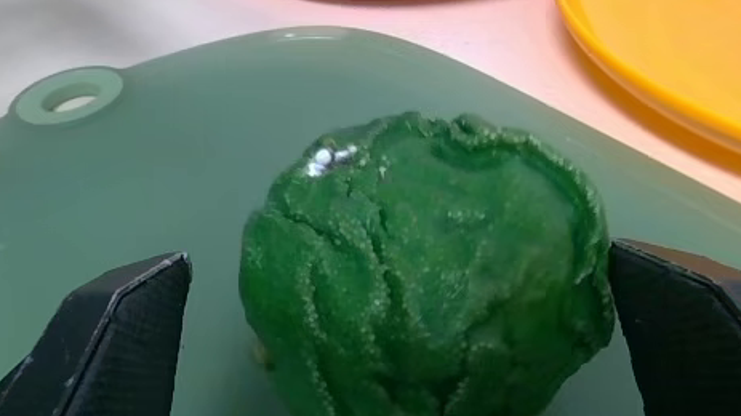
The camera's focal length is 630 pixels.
[request] Am I right that the green pepper is wider than 0.079 meters? Reply YES or NO.
[reply] NO
[request] Estimate how far from the lens the green pepper is. (in m) Round it.
[reply] 0.08 meters
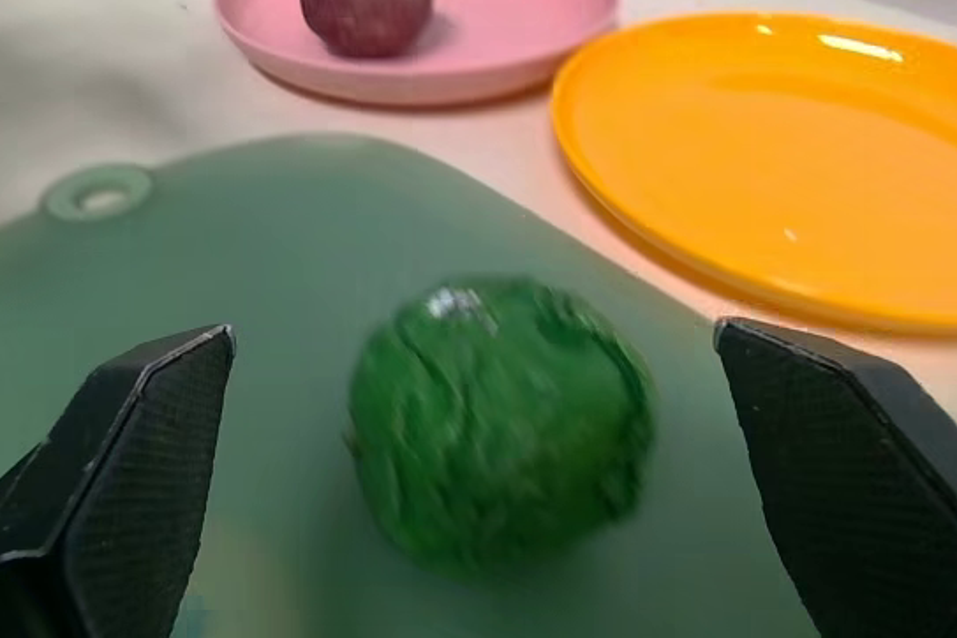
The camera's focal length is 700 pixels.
[request] Am I right that the pepper is wider than 0.042 meters? Reply YES or NO.
[reply] YES
[request] Estimate how far from the lens the pepper is. (in m) Round it.
[reply] 0.11 meters
